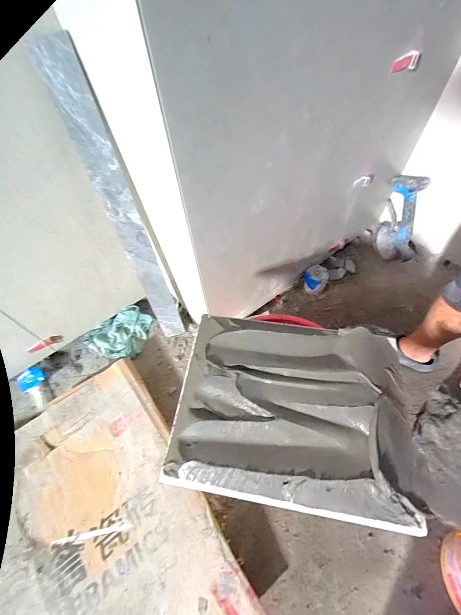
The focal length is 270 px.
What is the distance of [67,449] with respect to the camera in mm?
709

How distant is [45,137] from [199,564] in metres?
0.880

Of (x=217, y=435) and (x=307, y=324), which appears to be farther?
(x=307, y=324)

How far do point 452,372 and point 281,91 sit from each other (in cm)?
90.9

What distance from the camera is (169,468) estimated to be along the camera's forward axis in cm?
41.4

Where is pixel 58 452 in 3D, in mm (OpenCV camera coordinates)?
(-442, 372, 706)

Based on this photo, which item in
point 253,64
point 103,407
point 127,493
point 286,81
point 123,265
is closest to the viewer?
point 253,64

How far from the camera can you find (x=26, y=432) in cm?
73.1

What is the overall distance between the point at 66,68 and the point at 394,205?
1.129 meters

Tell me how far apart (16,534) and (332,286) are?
1.123 metres

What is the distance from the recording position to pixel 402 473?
1.292 ft

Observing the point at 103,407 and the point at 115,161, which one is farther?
the point at 103,407

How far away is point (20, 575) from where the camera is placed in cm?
57.0

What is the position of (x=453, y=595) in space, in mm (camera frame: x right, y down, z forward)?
(450, 582, 554)

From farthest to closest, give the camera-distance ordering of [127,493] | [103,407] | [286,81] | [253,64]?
[103,407]
[127,493]
[286,81]
[253,64]

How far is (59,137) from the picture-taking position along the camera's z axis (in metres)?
0.501

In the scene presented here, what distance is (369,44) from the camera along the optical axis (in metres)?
0.521

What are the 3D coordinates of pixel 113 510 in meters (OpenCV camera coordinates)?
(-0.270, 0.468, 0.633)

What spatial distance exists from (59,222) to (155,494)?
66.0 centimetres

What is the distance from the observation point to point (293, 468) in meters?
0.392

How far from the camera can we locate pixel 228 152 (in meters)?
0.472

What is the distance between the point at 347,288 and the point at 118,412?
34.57 inches

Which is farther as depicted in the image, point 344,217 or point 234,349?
point 344,217
